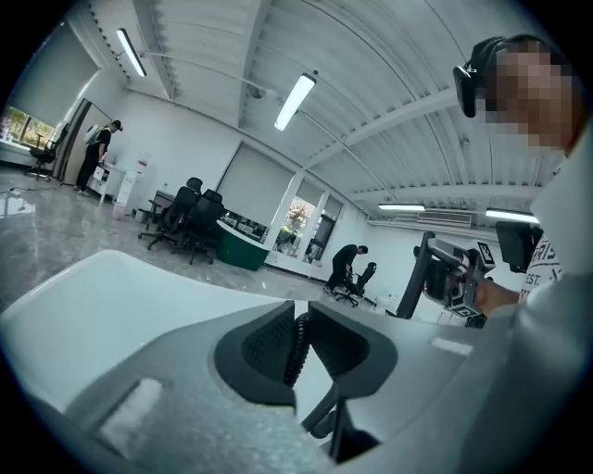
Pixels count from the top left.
direct distance pixel x=304, y=137–pixel x=226, y=226 (m) ... 2.4
true distance pixel x=378, y=177 to pixel x=372, y=272 (m) ... 2.2
pixel x=277, y=295 distance from pixel x=315, y=234 (m) ... 2.4
